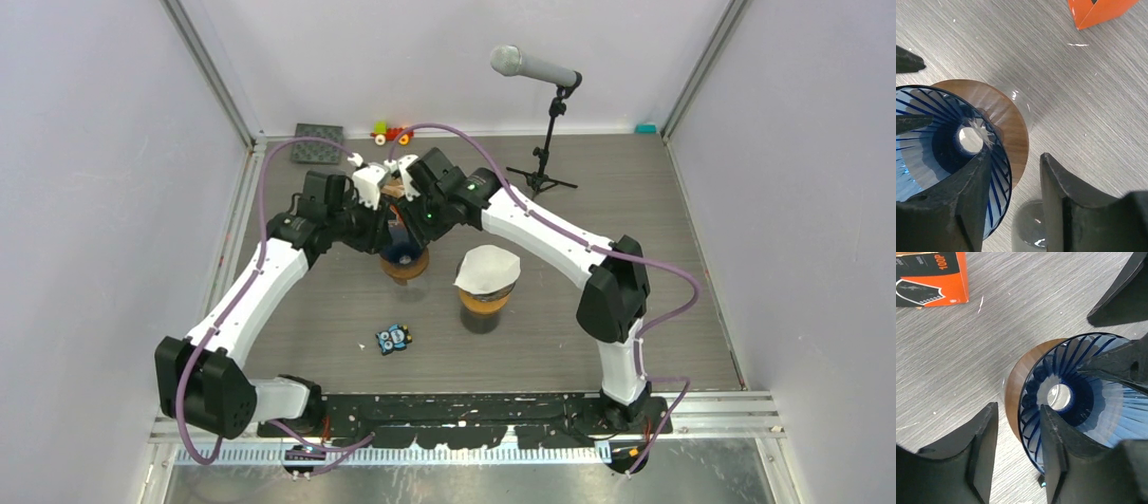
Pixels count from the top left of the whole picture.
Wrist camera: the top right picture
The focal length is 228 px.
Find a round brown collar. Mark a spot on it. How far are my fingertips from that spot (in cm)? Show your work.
Where the fingertips would meet: pixel (1015, 156), depth ≈ 14.9 cm
Round brown collar: pixel (1010, 121), depth ≈ 15.9 cm
Forward = object depth - fingertip depth = 15.9 - 14.9 = 1.0 cm
Right of the fingertips ≈ -0.4 cm
Down from the fingertips ≈ -2.3 cm
Total distance = √(forward² + right² + down²) = √(1.0² + (-0.4)² + (-2.3)²) = 2.5 cm
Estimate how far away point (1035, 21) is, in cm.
27.8
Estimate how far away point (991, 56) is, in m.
0.294
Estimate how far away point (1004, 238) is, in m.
0.350
